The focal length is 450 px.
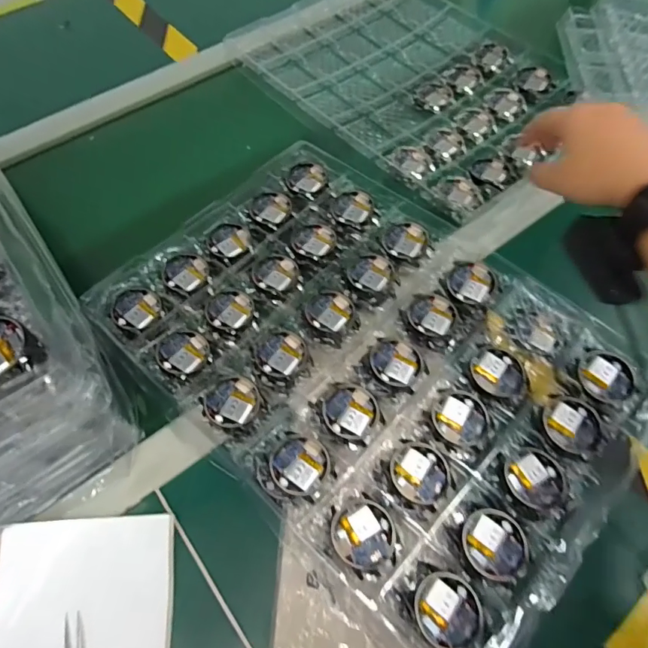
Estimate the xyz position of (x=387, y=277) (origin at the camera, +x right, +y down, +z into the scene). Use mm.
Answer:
(59, -43, 425)

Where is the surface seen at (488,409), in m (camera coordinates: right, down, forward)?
(0.131, 0.070, 0.359)

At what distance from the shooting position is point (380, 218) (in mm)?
463

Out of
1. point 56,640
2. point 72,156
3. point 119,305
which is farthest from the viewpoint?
point 72,156

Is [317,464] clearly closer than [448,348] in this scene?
Yes

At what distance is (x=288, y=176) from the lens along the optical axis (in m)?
0.49

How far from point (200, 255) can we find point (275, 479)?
0.23m

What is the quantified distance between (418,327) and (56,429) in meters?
0.28

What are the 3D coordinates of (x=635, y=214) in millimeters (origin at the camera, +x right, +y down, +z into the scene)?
(205, -71, 302)

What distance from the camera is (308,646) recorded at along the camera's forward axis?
11.49 inches

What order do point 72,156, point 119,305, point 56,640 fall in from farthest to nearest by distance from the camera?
point 72,156 → point 119,305 → point 56,640

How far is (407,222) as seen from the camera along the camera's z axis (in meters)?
0.46

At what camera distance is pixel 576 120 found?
1.153 feet

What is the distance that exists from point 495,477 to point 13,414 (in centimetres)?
32.9

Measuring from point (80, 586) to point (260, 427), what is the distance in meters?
0.17

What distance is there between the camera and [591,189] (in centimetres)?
33.0

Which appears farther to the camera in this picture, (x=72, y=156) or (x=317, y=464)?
(x=72, y=156)

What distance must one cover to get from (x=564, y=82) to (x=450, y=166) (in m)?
0.21

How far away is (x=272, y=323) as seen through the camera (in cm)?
40.1

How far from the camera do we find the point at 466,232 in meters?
0.47

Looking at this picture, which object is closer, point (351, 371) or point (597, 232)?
point (597, 232)

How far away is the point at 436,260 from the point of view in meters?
0.44

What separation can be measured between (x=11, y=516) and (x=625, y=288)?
0.46m
